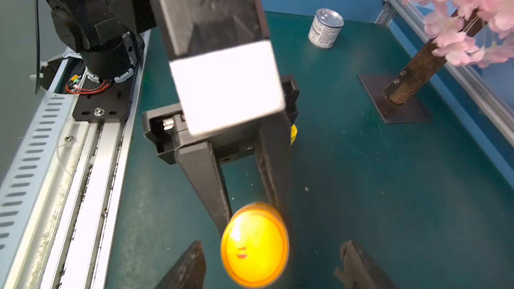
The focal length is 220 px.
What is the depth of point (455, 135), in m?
0.519
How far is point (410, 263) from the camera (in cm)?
32.7
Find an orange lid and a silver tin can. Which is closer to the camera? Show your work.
Orange lid: pixel (255, 238), depth: about 10.1 cm
Silver tin can: pixel (328, 22), depth: about 55.3 cm
Compare the depths: 10.1 < 55.3
Closer to the camera: orange lid
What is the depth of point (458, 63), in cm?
26.7
